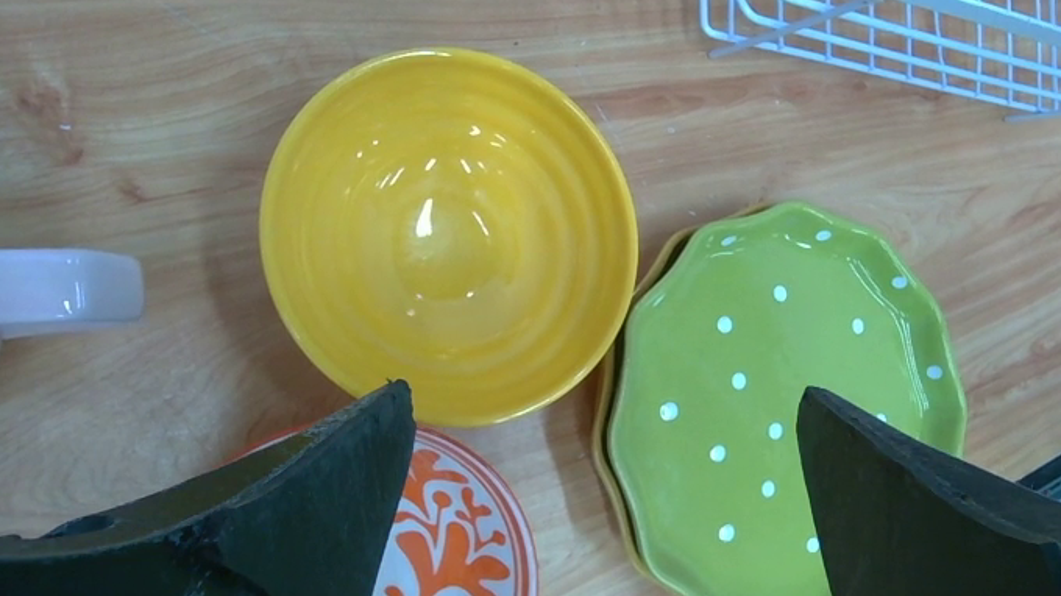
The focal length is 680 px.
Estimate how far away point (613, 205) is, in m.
0.251
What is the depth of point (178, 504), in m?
0.081
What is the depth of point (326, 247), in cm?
21.7
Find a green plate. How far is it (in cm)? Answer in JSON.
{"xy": [790, 308], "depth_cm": 31.5}
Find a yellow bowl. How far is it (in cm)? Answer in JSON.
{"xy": [450, 214], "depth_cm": 24.9}
